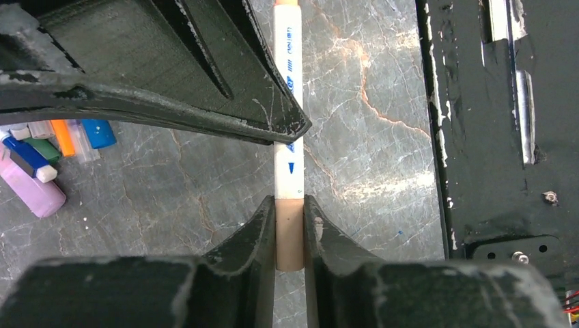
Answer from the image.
Prompt: How far from the camera would you say pixel <371, 182> is? Use a full sentence.
Response: The estimated depth of pixel <371, 182> from the camera is 9.3 in.

Prompt: What's the camera's distance to pixel <405, 171>? Use a full sentence.
Response: From where the picture was taken, pixel <405, 171> is about 9.3 in away.

Prompt: Quick check: how far is pixel <306, 173> from pixel <558, 109>? Use a full sentence.
Response: Pixel <306, 173> and pixel <558, 109> sit about 7.9 in from each other.

